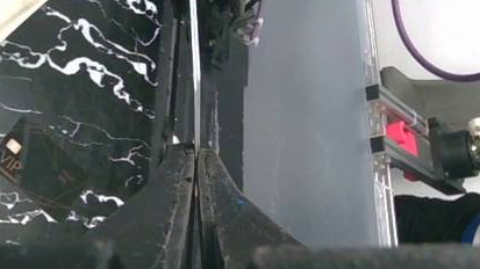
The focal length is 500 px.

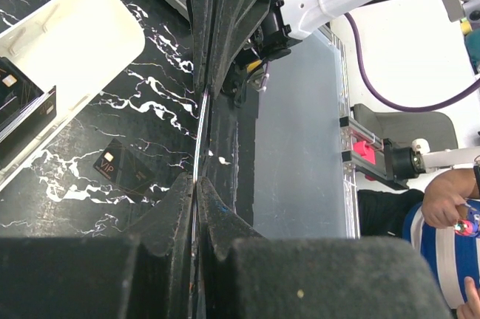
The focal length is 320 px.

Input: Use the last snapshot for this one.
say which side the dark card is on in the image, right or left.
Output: Left
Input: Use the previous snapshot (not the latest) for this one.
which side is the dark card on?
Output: Left
